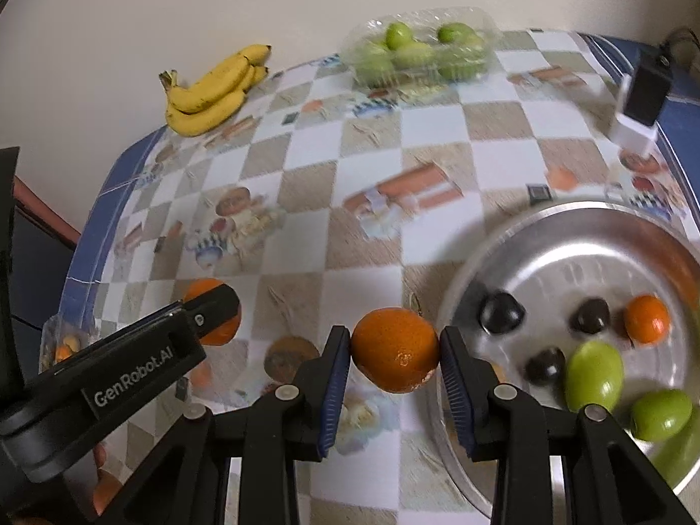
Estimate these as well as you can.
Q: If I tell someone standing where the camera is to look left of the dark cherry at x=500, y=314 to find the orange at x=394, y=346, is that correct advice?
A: Yes
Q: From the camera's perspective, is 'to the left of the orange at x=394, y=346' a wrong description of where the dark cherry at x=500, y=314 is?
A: Yes
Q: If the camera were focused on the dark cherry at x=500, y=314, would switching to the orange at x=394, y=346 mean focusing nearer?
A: Yes
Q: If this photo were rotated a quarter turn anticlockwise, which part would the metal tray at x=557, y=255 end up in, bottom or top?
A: Top
